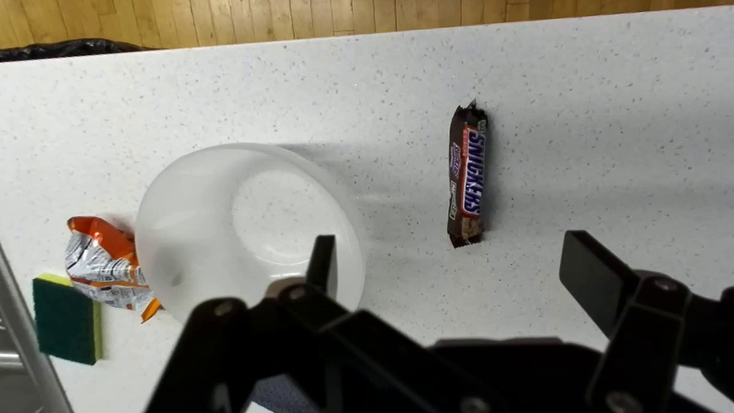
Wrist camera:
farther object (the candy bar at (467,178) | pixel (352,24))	pixel (352,24)
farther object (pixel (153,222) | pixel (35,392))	pixel (35,392)
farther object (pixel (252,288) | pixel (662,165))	pixel (252,288)
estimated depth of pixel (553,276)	0.422 m
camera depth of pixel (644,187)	0.378 m
